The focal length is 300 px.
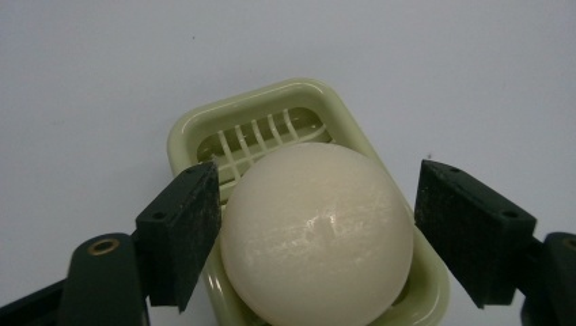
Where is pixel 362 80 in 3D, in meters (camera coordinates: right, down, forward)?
(0.048, -0.053, 0.190)

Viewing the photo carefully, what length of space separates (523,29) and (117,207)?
299 mm

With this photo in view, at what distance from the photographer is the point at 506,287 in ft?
0.22

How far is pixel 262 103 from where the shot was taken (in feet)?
0.47

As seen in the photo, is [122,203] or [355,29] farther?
[355,29]

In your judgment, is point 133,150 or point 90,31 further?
point 90,31

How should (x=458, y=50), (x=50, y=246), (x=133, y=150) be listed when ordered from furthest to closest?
(x=458, y=50) → (x=133, y=150) → (x=50, y=246)

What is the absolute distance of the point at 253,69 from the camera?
0.19 metres

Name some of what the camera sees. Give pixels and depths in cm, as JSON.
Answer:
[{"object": "pale green soap dish", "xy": [203, 129], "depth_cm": 13.8}, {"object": "round cream soap", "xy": [315, 235], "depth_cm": 6.9}]

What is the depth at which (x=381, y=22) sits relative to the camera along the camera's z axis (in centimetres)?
21.6

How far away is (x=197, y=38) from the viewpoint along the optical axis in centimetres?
20.0

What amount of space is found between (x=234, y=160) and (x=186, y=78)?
7.6 cm

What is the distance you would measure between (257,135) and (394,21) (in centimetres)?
14.7

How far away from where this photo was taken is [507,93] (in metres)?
0.19

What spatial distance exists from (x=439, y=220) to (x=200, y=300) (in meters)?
0.10

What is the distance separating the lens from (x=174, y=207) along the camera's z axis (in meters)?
0.07

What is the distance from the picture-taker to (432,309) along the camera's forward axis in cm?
10.3

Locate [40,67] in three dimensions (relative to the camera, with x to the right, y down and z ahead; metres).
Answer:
(-0.156, -0.060, 0.184)
